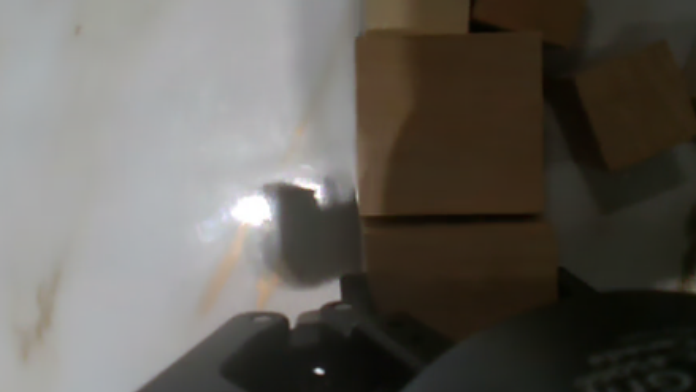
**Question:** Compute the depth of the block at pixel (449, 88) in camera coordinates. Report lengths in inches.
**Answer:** The depth is 7.5 in.

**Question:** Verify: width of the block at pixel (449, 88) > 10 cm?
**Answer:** no

